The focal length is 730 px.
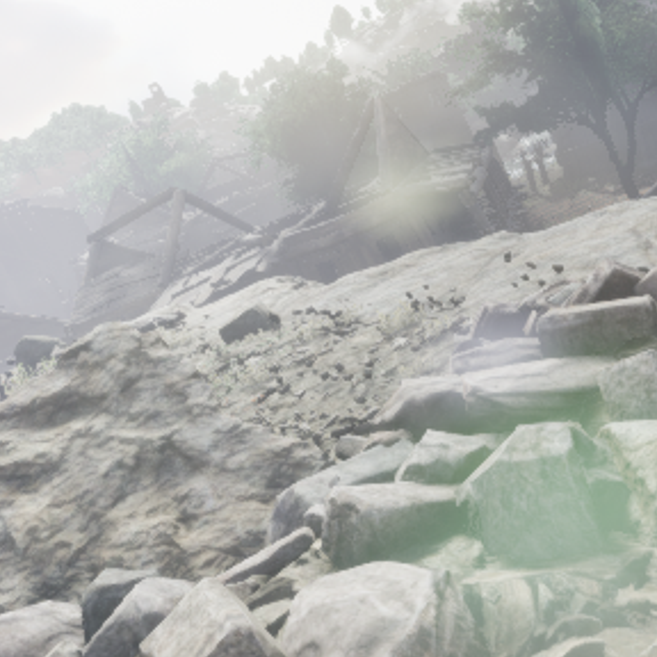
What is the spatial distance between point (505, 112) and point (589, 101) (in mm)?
4170

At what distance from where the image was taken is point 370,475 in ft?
12.9

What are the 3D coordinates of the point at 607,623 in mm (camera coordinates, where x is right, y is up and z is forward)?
(921, -959, 2367)

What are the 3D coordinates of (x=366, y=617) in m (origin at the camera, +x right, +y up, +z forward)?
(0.13, -0.87, 2.32)

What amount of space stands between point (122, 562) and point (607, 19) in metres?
35.1

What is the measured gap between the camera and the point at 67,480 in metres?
4.93

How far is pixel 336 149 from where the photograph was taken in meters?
41.8

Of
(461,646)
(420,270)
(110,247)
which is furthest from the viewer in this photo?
(110,247)

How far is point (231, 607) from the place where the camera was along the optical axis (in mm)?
2581

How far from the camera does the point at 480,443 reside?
141 inches

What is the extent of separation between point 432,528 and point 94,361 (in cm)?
346

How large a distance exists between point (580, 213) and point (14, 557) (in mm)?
35017

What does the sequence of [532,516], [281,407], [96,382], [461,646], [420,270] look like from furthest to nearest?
1. [420,270]
2. [281,407]
3. [96,382]
4. [532,516]
5. [461,646]

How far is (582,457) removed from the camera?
125 inches

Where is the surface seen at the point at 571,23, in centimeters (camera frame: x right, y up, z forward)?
(1117, 1404, 3119)

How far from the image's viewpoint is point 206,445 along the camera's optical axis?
15.5 ft

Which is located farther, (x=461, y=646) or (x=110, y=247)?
(x=110, y=247)

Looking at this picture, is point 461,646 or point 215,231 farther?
point 215,231

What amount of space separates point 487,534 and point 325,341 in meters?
5.78

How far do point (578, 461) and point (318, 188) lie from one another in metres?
39.4

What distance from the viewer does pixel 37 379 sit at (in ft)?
19.9

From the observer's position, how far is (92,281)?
3085 cm

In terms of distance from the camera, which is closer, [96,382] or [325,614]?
[325,614]
